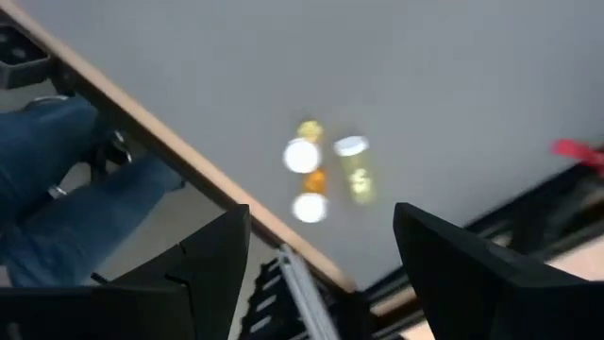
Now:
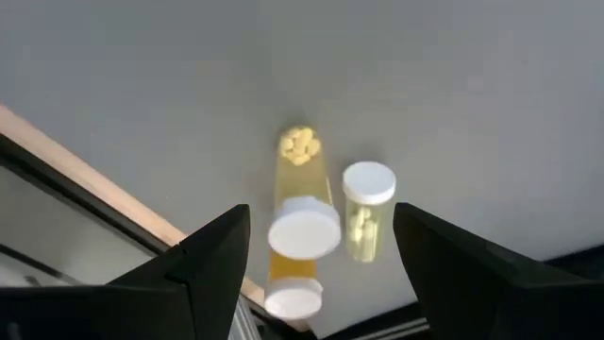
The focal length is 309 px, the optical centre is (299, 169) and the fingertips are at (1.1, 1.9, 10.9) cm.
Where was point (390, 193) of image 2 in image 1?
[363, 147]
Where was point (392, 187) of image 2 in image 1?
[361, 143]
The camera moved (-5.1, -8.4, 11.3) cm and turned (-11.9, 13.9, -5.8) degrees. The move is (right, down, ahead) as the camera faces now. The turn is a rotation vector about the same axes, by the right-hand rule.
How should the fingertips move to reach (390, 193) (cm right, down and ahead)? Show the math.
Match in image 1: (363, 147)
Lens distortion: small
With the camera's turn undone = (363, 147) rotated by (11.9, -13.9, 5.8) degrees = (293, 85)
Shift in y = 85 − 193 = -108 px
Pixels from centre = 85 − 169 = -84 px
Depth = (focal length × move down − pixels from centre × move ahead) ÷ shift = (309 × (-8.4) − (-84) × 11.3) ÷ (-108) = (-2595.6 − (-949.2)) ÷ (-108) = -1646.4 ÷ (-108) = 15.2 cm
Right of the camera = (x − centre x) × depth ÷ focal length = (390 − 299) × 15.2 ÷ 309 = 4.5 cm
Down from the camera = (y − centre y) × depth ÷ focal length = (193 − 169) × 15.2 ÷ 309 = 1.2 cm
Offset = (right, down, depth) − fingertips = (4.5, 1.2, 15.2) − (1.1, 1.9, 10.9) = (3.4, -0.7, 4.3) cm
Between the fingers? no
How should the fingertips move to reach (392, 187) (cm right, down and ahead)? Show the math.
Match in image 1: (361, 143)
Lens distortion: small
With the camera's turn undone = (361, 143) rotated by (11.9, -13.9, 5.8) degrees = (292, 80)
Shift in y = 80 − 187 = -107 px
Pixels from centre = 80 − 169 = -89 px
Depth = (focal length × move down − pixels from centre × move ahead) ÷ shift = (309 × (-8.4) − (-89) × 11.3) ÷ (-107) = (-2595.6 − (-1005.7)) ÷ (-107) = -1589.9 ÷ (-107) = 14.9 cm
Right of the camera = (x − centre x) × depth ÷ focal length = (392 − 299) × 14.9 ÷ 309 = 4.5 cm
Down from the camera = (y − centre y) × depth ÷ focal length = (187 − 169) × 14.9 ÷ 309 = 0.9 cm
Offset = (right, down, depth) − fingertips = (4.5, 0.9, 14.9) − (1.1, 1.9, 10.9) = (3.4, -1.0, 4.0) cm
Between the fingers? no
